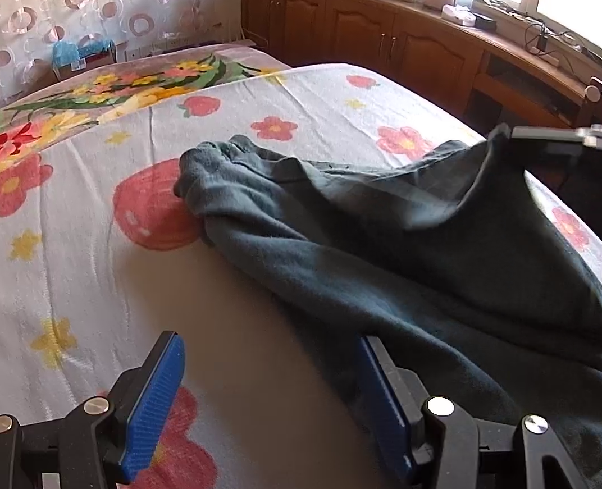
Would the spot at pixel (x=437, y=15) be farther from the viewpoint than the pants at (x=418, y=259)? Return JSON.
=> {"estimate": true}
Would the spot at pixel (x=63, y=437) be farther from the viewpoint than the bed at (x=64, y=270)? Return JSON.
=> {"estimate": false}
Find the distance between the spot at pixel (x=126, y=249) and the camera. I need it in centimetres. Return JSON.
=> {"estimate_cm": 15.4}
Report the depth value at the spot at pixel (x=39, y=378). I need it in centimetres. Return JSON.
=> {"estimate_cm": 10.5}
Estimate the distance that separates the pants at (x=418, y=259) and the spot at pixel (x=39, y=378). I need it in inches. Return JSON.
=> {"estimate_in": 6.7}
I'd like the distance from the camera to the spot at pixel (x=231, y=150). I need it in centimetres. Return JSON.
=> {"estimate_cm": 18.2}
